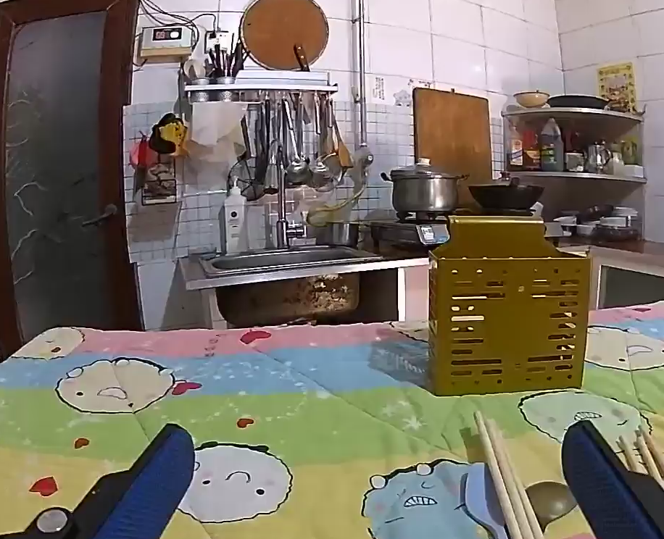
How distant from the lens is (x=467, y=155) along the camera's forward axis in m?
2.017

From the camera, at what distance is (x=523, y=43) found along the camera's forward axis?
2.115m

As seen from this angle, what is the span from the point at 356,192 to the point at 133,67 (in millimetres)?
1043

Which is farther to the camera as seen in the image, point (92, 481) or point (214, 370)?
point (214, 370)

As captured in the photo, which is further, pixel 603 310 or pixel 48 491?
pixel 603 310

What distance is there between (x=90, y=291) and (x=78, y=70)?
0.863m

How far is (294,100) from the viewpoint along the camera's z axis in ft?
5.495

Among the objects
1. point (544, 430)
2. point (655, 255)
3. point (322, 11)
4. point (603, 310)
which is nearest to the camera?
point (544, 430)

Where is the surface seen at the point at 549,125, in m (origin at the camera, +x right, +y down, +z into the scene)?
(1.075, -0.749, 1.996)

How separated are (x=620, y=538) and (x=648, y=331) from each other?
0.560m

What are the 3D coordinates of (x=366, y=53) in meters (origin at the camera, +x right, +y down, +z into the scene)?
(0.131, -0.942, 1.785)

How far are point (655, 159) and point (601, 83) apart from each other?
1.809 ft

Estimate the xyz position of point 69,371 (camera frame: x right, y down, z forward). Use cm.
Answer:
(-31.2, 11.2, 45.3)

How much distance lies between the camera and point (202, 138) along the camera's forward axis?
4.752 ft

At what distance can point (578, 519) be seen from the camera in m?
0.203

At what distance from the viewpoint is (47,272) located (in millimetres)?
1481

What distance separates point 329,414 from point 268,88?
1506 mm

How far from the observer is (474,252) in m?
0.454

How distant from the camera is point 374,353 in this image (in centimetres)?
50.0

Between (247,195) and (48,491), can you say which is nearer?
(48,491)

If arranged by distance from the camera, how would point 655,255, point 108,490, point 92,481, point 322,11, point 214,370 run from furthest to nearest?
point 322,11, point 655,255, point 214,370, point 92,481, point 108,490

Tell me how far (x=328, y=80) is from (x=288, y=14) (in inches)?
13.30

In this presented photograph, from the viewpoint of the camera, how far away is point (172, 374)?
46.7 centimetres
